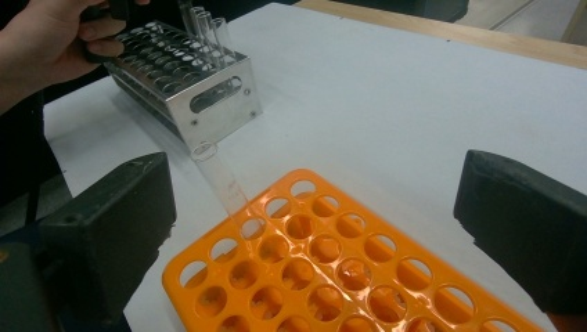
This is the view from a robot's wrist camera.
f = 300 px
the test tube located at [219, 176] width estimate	12 mm
